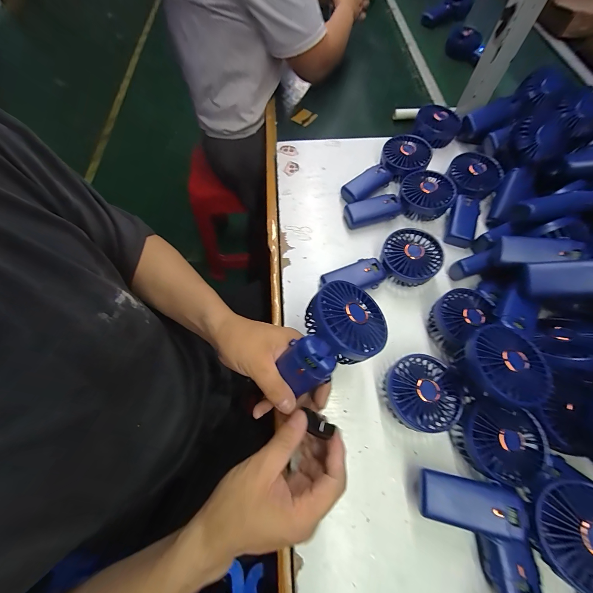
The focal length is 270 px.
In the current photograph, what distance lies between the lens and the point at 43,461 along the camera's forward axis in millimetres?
199

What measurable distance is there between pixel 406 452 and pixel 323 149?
0.548 m

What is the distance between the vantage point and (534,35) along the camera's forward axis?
875 mm

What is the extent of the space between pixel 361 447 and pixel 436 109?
63.9 centimetres

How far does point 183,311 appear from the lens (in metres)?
0.329

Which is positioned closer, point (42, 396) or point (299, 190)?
point (42, 396)

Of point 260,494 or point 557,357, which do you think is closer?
point 260,494

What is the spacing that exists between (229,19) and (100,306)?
0.632 m

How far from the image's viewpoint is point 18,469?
0.600ft

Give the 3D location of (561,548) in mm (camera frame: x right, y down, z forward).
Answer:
(232, 221, 239)

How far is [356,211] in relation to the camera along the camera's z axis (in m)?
0.458

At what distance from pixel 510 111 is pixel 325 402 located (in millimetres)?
637

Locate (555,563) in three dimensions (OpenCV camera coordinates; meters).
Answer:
(0.224, 0.231, 0.235)

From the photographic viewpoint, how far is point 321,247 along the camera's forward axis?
45.3 centimetres

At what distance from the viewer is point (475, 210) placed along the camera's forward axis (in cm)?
46.4

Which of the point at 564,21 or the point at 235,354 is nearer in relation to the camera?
the point at 235,354

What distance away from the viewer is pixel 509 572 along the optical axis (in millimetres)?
259

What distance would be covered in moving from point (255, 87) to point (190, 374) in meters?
0.663

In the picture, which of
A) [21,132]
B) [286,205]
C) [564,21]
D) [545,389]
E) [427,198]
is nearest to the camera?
[21,132]

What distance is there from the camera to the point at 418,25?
904 millimetres

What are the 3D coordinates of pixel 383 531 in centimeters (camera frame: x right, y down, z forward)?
(9.5, 25.7, 29.6)

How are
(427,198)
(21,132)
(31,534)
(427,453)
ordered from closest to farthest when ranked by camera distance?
(31,534)
(21,132)
(427,453)
(427,198)

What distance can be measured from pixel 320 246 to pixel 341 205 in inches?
3.77
